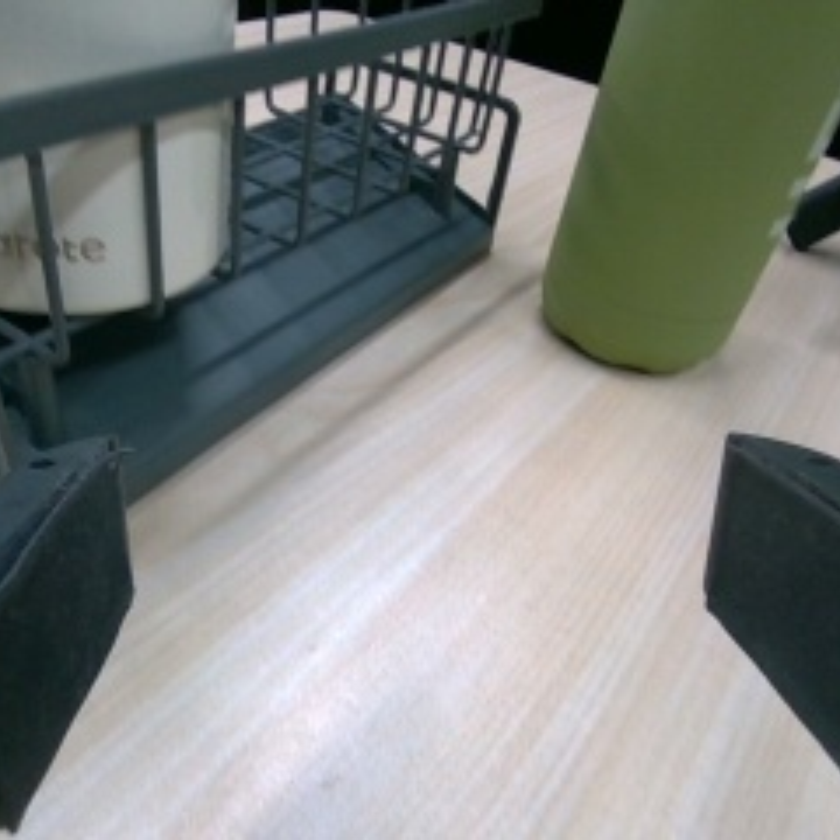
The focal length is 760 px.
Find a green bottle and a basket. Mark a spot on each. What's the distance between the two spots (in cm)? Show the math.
Green bottle: pixel (729, 82), depth ≈ 20.2 cm
Basket: pixel (22, 390), depth ≈ 17.2 cm
Gap in the image plane ≈ 19.5 cm
Depth gap = 20.2 - 17.2 = 3.0 cm
Distance = √(gap in the image plane² + depth gap²) = √(19.5² + 3.0²) = 19.7 cm
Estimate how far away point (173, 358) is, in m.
0.213
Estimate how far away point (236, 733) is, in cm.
15.3
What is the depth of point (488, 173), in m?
0.398
